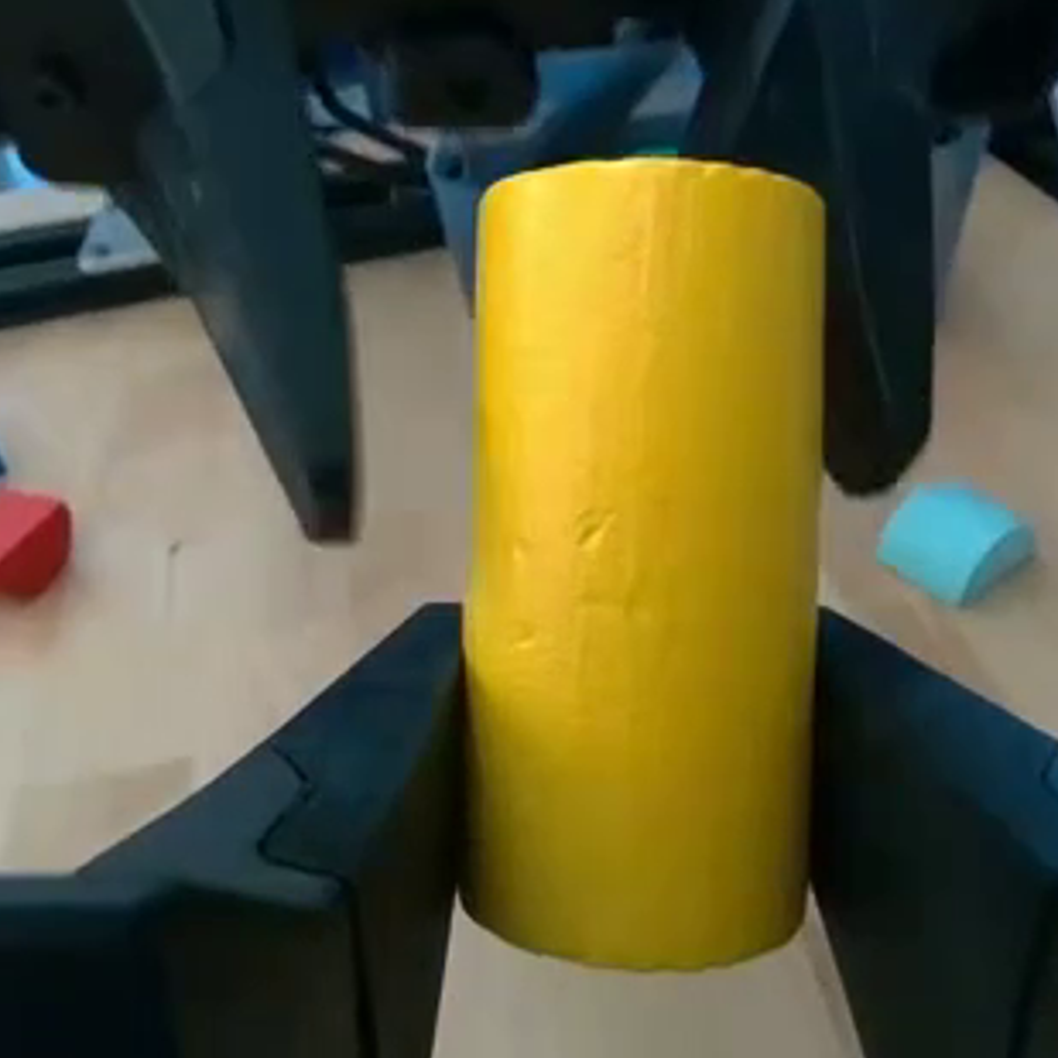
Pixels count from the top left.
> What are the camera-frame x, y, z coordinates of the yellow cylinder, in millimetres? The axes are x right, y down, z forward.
(8, 11, 81)
